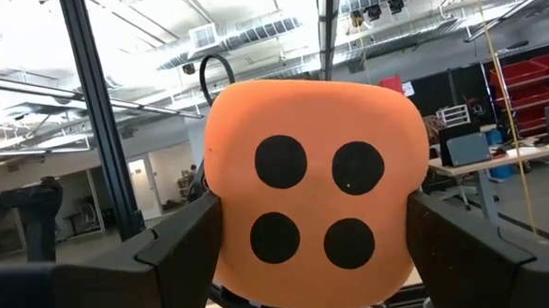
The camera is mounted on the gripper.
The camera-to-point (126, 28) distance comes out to 3.4 m.
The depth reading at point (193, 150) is 5.3 m.
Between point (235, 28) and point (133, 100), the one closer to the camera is point (235, 28).
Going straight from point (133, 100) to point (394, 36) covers 4.1 m.
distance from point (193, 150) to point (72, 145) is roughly 1.9 m
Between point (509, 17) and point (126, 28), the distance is 5.4 m.
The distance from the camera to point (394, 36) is 4.4 m.
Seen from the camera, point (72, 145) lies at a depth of 4.8 m.
